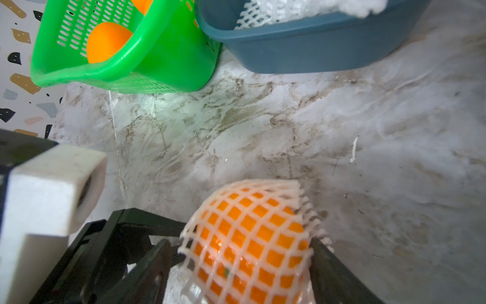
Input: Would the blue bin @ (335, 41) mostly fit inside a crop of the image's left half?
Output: No.
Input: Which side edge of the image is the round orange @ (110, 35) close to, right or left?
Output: Left.
